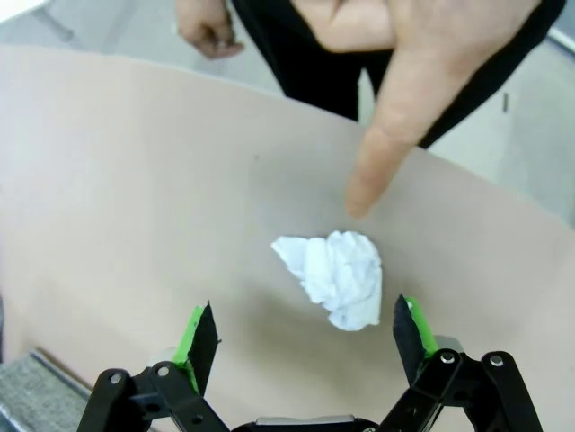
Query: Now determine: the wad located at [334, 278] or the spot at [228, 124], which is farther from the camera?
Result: The spot at [228, 124].
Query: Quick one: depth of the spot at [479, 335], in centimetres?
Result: Approx. 18.2cm.
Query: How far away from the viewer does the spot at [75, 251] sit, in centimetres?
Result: Approx. 23.7cm.
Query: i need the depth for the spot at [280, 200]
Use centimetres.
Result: Approx. 21.1cm.
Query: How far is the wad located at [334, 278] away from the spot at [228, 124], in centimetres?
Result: Approx. 12.8cm.
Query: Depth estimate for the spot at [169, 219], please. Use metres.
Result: Approx. 0.223m.
